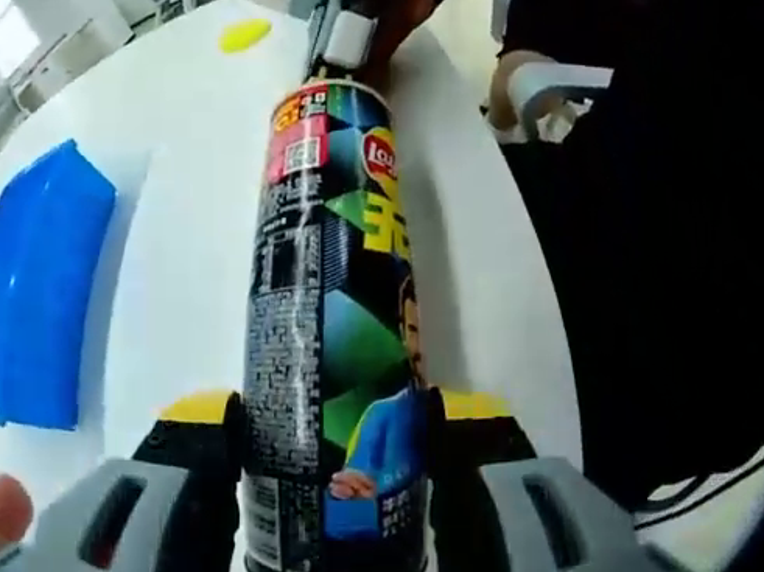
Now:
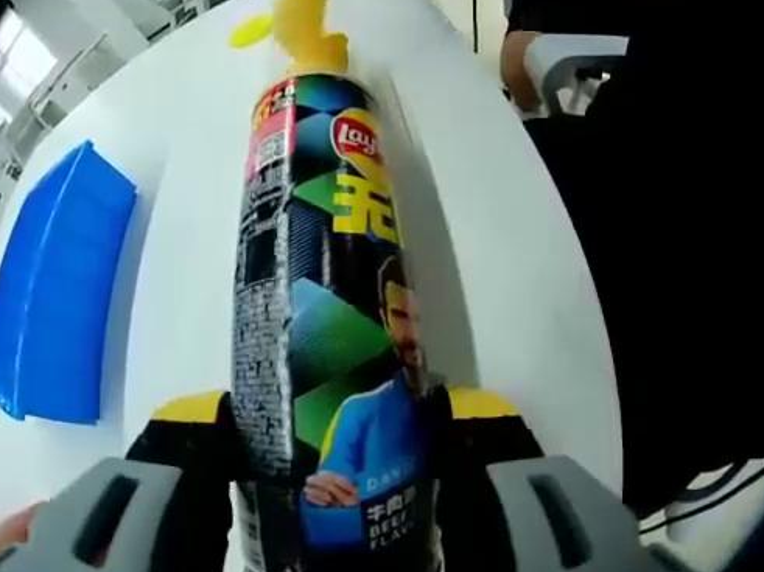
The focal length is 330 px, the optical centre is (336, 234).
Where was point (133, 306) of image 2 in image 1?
[114, 311]
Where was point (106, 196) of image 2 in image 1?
[87, 197]
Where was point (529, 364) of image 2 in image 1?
[512, 380]
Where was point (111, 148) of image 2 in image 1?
[93, 148]
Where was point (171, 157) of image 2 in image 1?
[157, 158]
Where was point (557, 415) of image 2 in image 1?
[537, 427]
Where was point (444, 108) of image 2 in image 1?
[437, 132]
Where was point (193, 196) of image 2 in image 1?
[180, 201]
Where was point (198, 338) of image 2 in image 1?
[185, 347]
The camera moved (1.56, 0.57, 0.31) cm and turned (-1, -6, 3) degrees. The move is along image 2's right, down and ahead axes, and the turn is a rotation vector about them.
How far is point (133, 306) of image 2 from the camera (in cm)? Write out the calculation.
In image 1: (114, 311)
Lens distortion: too large to triangulate
Depth by eye ~ 20.7 cm
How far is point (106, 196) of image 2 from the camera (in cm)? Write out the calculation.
In image 1: (87, 197)
Lens distortion: too large to triangulate
Depth by eye ~ 23.3 cm
